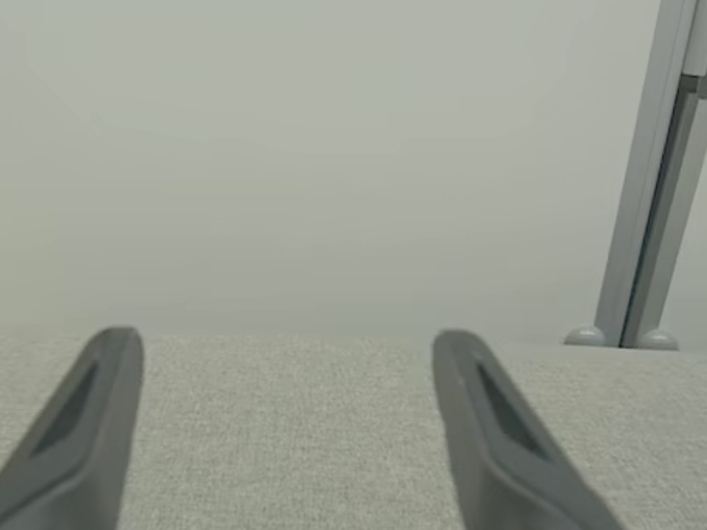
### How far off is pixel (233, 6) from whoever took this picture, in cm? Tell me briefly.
The estimated depth of pixel (233, 6) from the camera is 68 cm.

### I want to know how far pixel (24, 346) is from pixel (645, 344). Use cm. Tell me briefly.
The direct distance between pixel (24, 346) and pixel (645, 344) works out to 61 cm.

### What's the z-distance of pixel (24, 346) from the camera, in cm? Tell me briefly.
The camera is separated from pixel (24, 346) by 45 cm.

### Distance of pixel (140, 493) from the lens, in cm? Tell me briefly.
Looking through the camera, pixel (140, 493) is about 31 cm away.

